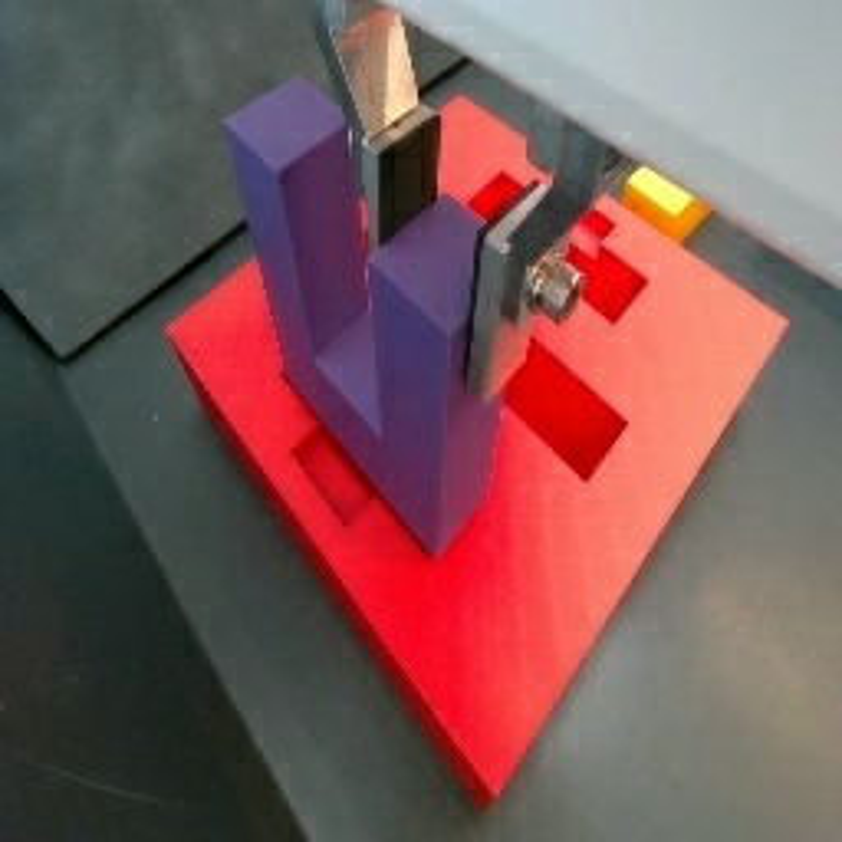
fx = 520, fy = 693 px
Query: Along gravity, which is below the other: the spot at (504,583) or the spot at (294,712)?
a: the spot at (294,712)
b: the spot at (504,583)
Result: a
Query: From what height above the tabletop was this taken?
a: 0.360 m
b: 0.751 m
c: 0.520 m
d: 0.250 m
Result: d
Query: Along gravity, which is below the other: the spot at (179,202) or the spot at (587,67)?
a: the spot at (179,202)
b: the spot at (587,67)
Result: a
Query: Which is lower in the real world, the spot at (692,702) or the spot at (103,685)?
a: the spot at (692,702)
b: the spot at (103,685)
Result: a
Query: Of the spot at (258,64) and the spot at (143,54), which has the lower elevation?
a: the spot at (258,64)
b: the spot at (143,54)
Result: a
